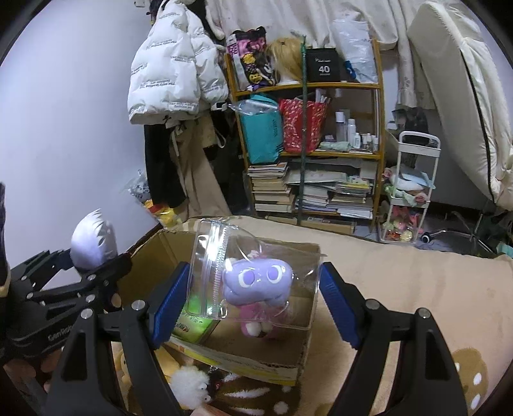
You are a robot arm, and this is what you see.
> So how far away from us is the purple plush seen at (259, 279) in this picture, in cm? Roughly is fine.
11 cm
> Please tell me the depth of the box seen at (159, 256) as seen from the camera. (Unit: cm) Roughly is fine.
29 cm
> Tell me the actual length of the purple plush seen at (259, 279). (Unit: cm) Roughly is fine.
4 cm
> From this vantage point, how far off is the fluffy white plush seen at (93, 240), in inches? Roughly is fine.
5 in
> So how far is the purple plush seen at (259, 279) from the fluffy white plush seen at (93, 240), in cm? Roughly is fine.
13 cm
